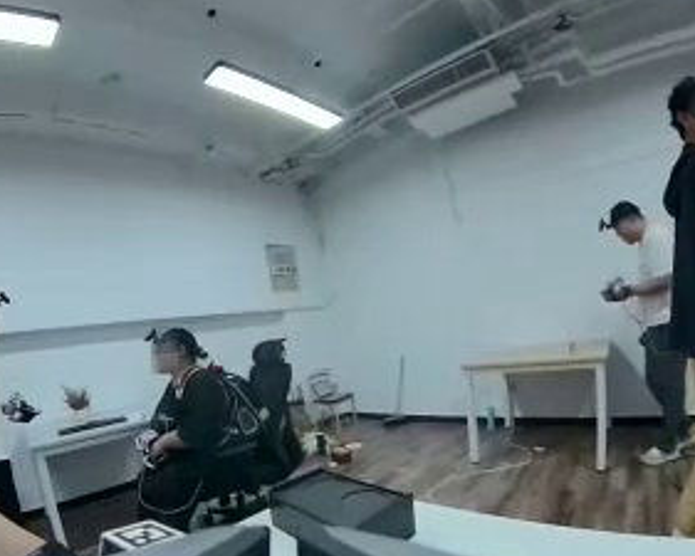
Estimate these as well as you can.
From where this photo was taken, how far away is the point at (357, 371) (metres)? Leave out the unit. 4.465
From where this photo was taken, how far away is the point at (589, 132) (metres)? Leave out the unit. 2.986
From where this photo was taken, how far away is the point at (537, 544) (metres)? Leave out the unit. 0.464
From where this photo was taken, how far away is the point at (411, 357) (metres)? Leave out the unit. 4.021
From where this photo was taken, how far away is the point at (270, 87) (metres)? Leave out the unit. 2.389
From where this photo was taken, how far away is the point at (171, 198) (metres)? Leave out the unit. 3.347
